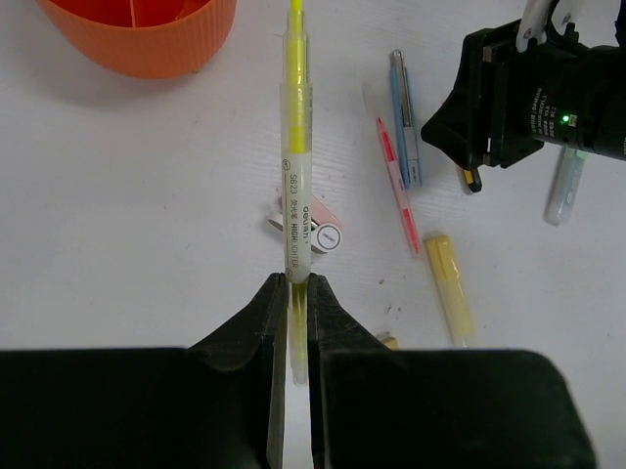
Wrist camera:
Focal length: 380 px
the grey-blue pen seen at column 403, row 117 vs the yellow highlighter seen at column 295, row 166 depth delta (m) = 0.250
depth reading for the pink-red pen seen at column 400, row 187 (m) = 0.372
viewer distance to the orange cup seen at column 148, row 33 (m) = 0.246
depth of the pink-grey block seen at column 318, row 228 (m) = 0.330
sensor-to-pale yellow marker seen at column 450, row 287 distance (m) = 0.375
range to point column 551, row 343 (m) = 0.409
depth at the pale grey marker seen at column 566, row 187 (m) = 0.411
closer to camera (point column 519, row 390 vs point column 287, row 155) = point column 519, row 390
